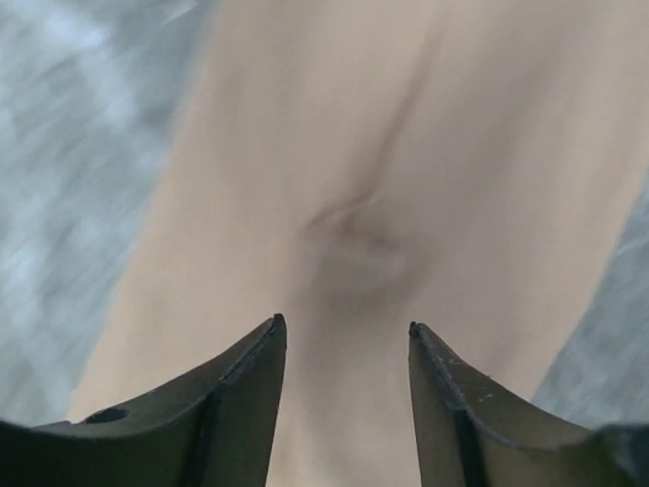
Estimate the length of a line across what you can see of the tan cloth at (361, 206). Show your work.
Real size ≈ 20.9 cm
Edge pixels: (181, 120), (582, 312)
Apparent size = sqrt((582 - 181)^2 + (312 - 120)^2) = 445 px
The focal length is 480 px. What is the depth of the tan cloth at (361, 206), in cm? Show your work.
Depth = focal length * real size / apparent size = 480 * 20.9 / 445 = 22.5 cm
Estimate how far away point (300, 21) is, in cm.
20.9
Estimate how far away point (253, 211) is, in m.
0.220
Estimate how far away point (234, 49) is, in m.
0.210
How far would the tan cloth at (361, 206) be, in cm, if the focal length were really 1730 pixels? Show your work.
Depth = focal length * real size / apparent size = 1730 * 20.9 / 445 = 81.3 cm
